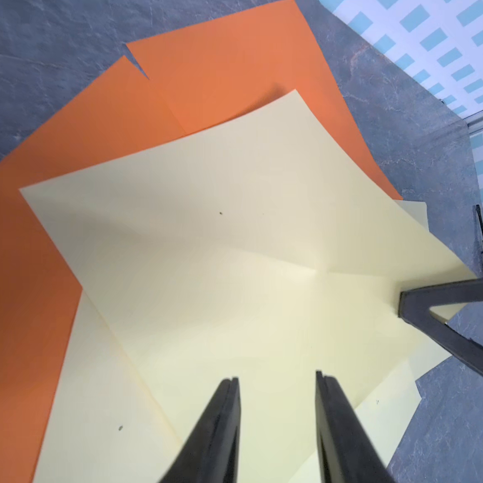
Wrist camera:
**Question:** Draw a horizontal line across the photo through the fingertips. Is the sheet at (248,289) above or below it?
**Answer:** above

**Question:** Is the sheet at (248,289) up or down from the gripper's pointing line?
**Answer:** down

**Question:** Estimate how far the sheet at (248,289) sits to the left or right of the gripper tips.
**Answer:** left: 0.017 meters

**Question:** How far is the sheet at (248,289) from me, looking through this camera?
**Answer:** ~0.190 meters

